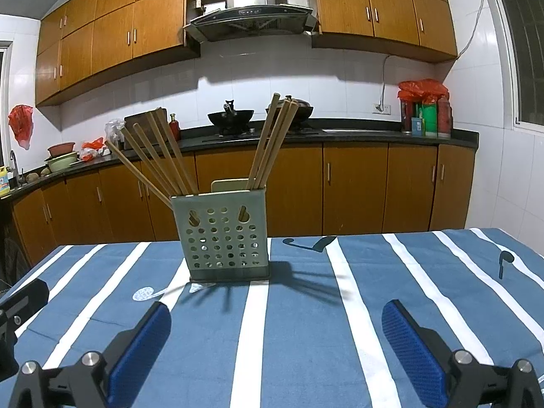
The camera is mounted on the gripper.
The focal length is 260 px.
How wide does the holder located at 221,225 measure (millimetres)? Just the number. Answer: 128
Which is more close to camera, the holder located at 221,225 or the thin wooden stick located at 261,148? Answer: thin wooden stick
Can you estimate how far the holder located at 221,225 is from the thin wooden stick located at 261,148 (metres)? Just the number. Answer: 0.123
